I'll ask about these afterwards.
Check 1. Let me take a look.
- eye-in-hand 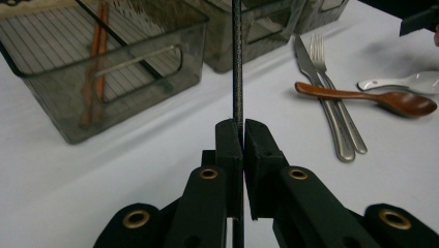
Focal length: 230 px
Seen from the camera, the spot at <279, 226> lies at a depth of 7.4 cm.
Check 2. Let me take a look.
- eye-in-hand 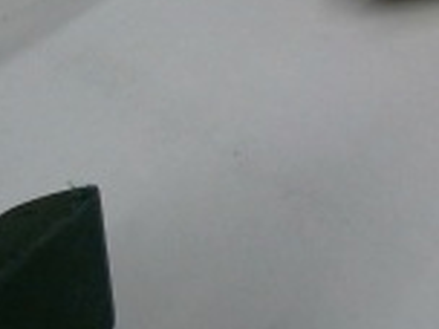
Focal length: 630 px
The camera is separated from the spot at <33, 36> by 19.2 cm.
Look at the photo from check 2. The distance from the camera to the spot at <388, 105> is 17.0 cm.
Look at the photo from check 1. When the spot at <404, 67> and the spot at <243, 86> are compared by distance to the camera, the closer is the spot at <243, 86>.
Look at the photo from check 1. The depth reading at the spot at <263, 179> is 7.8 cm.
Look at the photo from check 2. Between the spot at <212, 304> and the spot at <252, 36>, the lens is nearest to the spot at <212, 304>.
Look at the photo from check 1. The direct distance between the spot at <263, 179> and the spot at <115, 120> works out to 17.4 cm.
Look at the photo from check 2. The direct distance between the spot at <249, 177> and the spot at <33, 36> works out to 7.9 cm.
